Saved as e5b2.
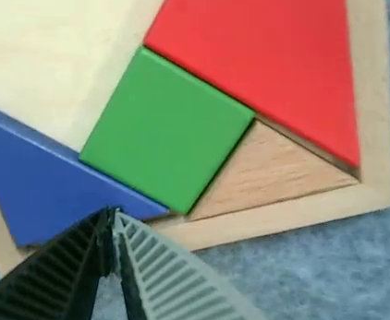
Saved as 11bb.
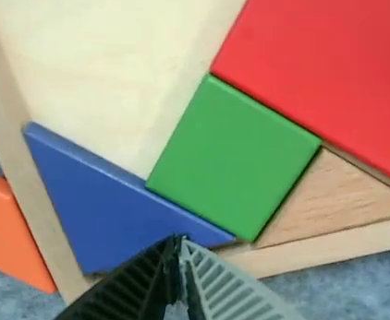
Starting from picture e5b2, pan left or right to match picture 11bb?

Left

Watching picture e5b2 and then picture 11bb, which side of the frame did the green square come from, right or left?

Left

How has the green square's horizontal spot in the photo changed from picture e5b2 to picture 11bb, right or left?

Right

